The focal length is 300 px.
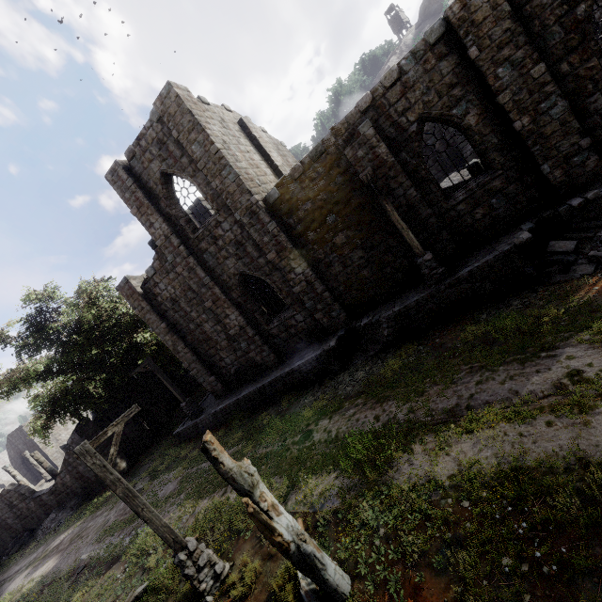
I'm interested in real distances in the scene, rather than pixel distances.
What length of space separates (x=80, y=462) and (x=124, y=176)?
2056 cm

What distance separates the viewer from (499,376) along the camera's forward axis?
734cm

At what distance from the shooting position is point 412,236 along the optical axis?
10742 millimetres

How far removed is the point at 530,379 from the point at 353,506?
194 inches

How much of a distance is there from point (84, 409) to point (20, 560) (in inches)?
435

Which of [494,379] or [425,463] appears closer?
[425,463]

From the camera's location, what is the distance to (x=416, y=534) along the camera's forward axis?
5.54 metres

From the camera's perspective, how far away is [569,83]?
30.1ft

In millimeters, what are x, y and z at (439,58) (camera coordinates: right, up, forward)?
(4534, 7915, 9836)

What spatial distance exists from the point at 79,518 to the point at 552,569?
25.8 metres

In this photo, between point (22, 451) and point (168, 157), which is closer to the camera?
point (168, 157)

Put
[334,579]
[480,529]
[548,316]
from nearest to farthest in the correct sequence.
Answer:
1. [480,529]
2. [334,579]
3. [548,316]

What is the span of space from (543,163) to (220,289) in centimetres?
1395

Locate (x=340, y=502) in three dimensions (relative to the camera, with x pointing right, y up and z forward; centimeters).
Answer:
(93, -481, 718)

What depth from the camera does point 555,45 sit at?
895 cm

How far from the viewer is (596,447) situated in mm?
4828

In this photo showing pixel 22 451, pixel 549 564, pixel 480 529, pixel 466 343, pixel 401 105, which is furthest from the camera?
pixel 22 451

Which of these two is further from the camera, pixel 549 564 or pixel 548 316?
pixel 548 316

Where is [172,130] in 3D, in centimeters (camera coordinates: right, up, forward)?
(-560, 744, 1312)

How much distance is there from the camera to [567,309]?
25.8 feet

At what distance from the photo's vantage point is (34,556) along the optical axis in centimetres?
1855

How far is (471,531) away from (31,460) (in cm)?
4280

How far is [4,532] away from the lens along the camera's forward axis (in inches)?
986
